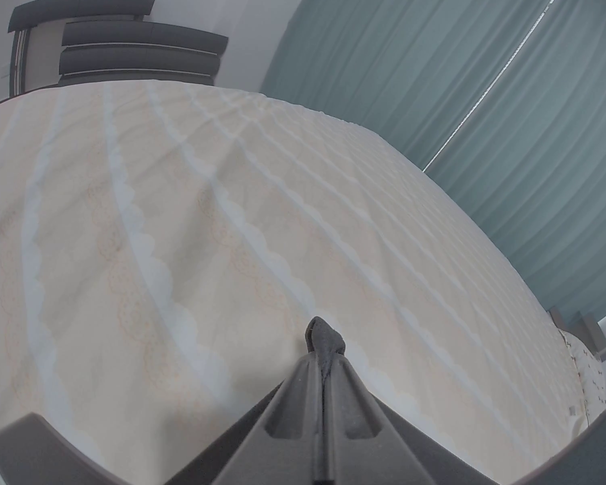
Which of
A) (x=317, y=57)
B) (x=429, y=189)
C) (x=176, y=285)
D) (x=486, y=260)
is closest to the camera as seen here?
(x=176, y=285)

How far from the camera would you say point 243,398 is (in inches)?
3.52

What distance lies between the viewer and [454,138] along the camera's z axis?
985mm

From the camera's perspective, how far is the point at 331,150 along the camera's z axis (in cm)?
41.5

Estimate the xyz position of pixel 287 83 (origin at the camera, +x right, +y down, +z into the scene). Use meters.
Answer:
(-0.162, -1.427, 1.628)

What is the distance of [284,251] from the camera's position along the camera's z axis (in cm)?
17.0

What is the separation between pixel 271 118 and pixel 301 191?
0.260 m

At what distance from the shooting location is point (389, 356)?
0.141m

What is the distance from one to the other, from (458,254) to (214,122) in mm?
509

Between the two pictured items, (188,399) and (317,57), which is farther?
(317,57)

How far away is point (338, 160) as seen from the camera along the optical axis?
390 millimetres

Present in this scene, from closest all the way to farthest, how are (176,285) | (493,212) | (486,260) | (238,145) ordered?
(176,285) → (238,145) → (486,260) → (493,212)

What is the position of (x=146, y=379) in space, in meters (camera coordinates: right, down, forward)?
(-0.077, 0.064, 0.076)

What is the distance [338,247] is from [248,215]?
9.0cm

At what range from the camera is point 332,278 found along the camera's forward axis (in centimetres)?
17.2

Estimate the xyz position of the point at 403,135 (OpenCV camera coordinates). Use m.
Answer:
(0.640, -0.706, 1.187)

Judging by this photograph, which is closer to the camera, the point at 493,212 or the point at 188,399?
the point at 188,399

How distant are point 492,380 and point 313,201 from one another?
318 millimetres

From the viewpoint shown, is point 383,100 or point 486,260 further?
point 383,100

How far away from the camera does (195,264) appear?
12.9 centimetres

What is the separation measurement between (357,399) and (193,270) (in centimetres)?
11.6

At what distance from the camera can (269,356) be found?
0.111 metres
